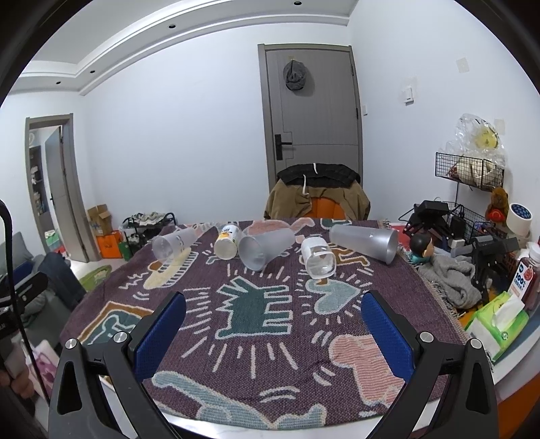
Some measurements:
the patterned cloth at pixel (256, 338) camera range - 28.9cm
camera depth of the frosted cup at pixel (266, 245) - 47.6cm
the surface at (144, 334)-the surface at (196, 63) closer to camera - The surface at (144, 334)
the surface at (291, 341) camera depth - 27.9cm
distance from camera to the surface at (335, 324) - 29.8cm
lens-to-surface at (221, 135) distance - 176.2cm
